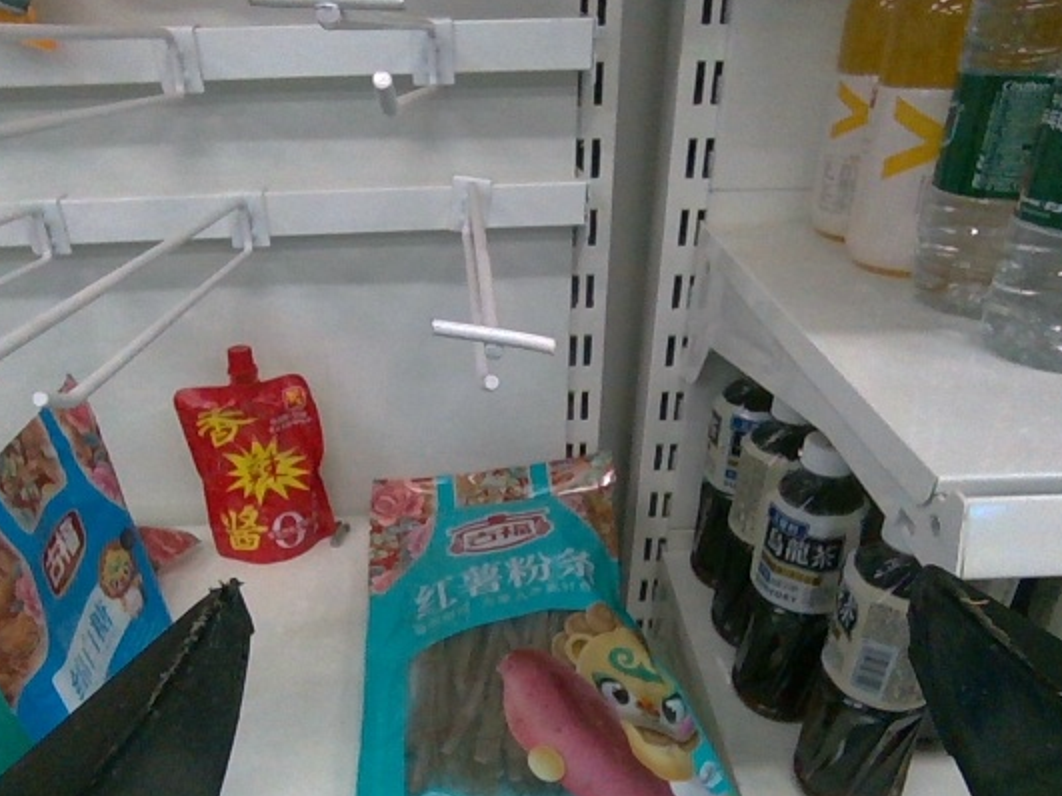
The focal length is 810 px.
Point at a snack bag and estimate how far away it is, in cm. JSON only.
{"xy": [535, 755], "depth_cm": 41.6}
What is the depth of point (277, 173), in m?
0.533
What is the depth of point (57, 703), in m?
0.358
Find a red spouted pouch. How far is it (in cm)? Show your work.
Pixel: (255, 435)
Endpoints: (198, 471), (323, 435)
Apparent size = sqrt((323 - 198)^2 + (471 - 435)^2) = 130 px
True size ≈ 9.4 cm
Depth = focal length * true size / apparent size = 810 * 9.4 / 130 = 58.6 cm
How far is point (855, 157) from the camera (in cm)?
49.7
